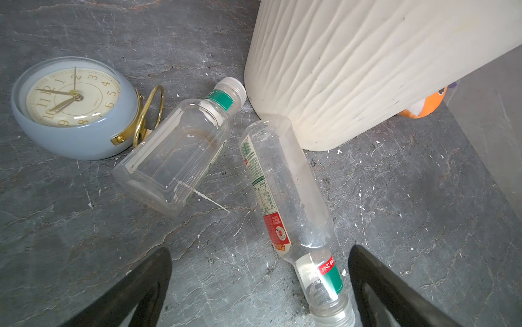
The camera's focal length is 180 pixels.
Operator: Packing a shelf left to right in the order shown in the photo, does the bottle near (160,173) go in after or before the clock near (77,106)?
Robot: After
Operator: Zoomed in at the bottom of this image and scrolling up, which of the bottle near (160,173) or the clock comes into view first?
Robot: The bottle
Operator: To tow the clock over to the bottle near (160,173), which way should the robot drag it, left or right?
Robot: Right
